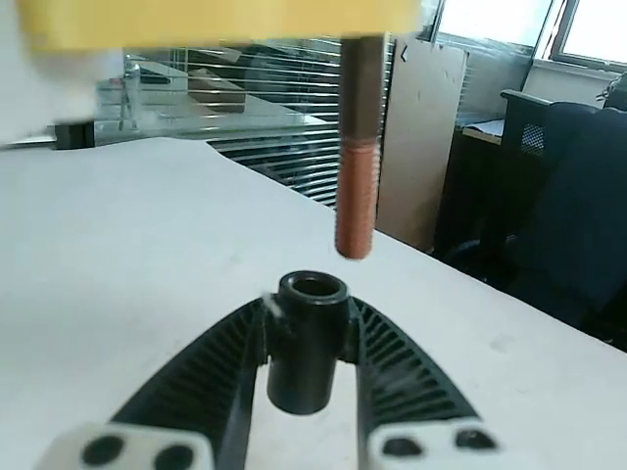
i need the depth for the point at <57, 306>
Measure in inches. About 13.0 inches from the camera.
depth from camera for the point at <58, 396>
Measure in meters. Close to 0.261 meters.
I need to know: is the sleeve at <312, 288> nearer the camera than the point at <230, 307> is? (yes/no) yes
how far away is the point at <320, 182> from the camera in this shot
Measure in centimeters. 108.8 centimeters.
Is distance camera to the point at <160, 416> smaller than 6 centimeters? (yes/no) no
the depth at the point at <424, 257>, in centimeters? 51.0 centimeters, roughly.
